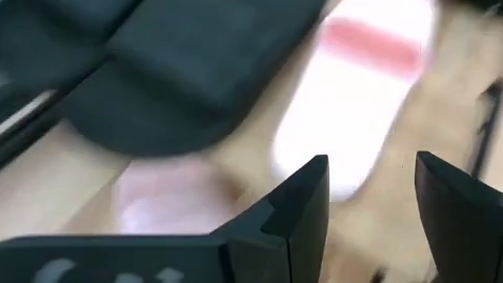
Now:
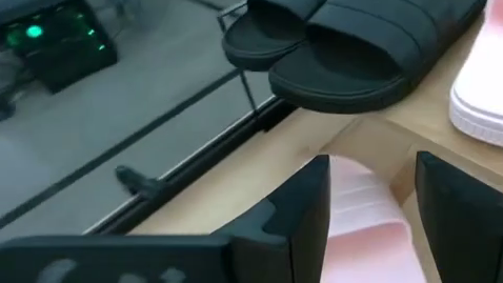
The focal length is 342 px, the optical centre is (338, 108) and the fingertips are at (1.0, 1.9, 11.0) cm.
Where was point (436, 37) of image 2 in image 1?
[259, 69]
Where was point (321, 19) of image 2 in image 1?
[125, 48]
